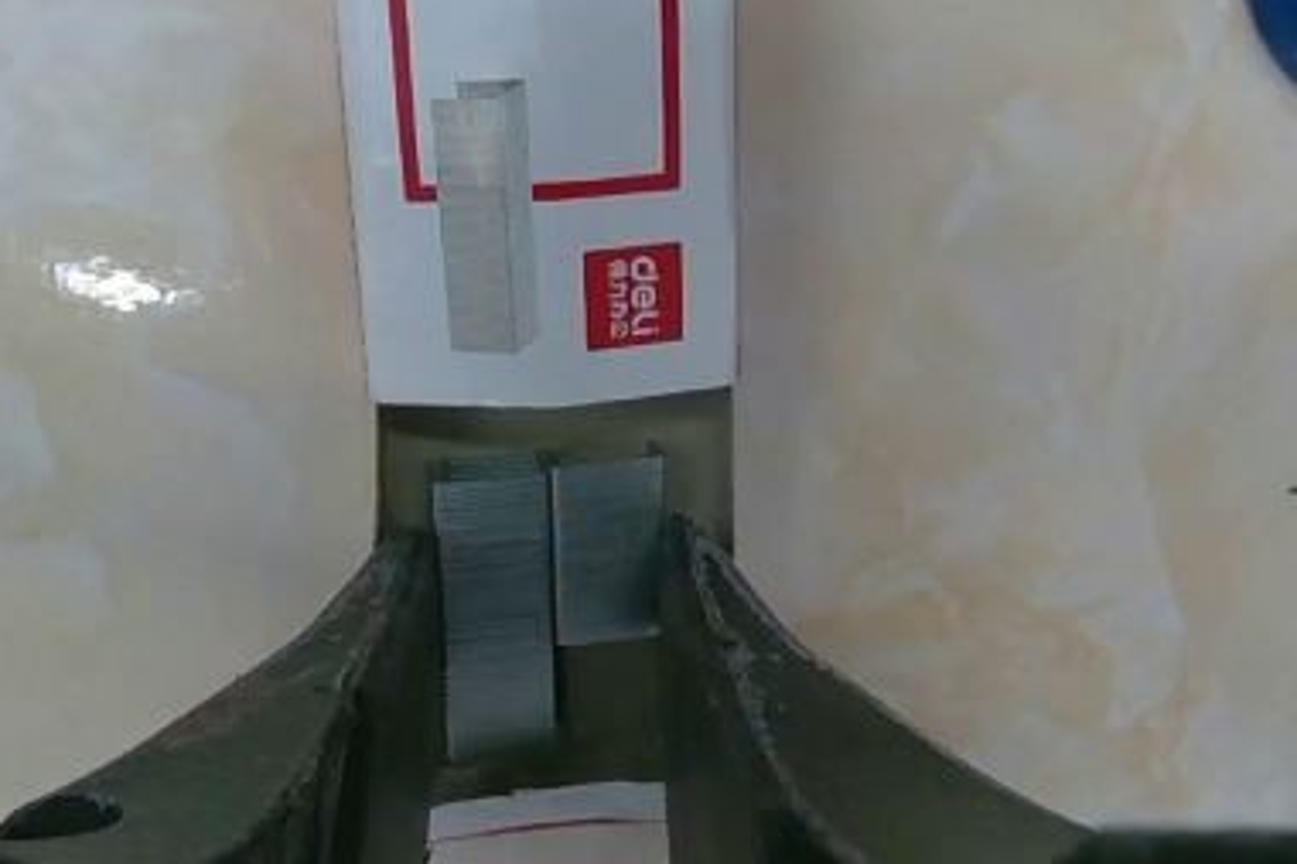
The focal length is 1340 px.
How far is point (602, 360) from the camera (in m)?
0.132
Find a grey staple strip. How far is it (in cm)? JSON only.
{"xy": [486, 175], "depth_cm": 12.4}
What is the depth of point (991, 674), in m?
0.166
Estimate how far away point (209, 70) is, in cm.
13.6
